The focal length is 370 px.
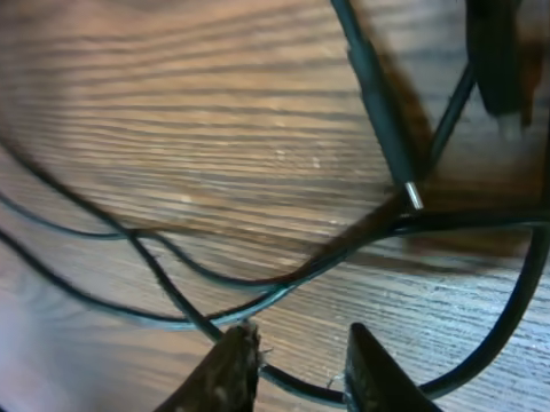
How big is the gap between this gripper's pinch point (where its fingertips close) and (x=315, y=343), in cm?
5.4

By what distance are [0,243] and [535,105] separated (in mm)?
346

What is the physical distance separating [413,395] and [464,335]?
2.34 inches

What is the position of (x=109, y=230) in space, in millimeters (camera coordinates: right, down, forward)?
(-85, 13, 199)

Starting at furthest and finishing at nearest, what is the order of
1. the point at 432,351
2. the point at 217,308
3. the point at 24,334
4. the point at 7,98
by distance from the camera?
the point at 24,334, the point at 7,98, the point at 217,308, the point at 432,351

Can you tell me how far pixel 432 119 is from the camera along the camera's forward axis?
9.0cm

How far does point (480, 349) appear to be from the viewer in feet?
0.340

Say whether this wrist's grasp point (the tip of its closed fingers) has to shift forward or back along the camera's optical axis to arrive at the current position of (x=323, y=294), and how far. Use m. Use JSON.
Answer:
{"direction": "forward", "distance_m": 0.038}

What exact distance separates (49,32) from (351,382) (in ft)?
0.593

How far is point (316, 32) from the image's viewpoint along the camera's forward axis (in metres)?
0.099

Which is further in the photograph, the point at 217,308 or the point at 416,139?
the point at 217,308

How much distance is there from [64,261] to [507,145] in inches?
9.91

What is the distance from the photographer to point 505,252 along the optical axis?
91 millimetres

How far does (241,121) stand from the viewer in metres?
0.125

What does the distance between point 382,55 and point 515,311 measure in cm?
7.6

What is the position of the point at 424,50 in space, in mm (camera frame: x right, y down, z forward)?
(36, -37, 86)

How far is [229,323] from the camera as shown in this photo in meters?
0.170

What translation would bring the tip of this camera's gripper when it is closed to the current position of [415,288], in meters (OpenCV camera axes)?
(0.035, -0.009, 0.016)

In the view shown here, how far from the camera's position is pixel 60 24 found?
16.0 centimetres

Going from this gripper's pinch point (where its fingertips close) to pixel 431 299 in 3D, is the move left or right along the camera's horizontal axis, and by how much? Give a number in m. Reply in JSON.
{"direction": "right", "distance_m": 0.039}

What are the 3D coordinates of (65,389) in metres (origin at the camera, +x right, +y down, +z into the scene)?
(-0.186, 0.164, 0.347)

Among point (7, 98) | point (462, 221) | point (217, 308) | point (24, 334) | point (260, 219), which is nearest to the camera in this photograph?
point (462, 221)

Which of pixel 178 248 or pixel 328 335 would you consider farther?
pixel 178 248

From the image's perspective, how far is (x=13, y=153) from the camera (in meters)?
0.228

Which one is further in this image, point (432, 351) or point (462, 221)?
point (432, 351)

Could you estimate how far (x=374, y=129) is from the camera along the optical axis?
0.310 feet

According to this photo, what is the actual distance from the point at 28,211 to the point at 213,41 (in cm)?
19.4
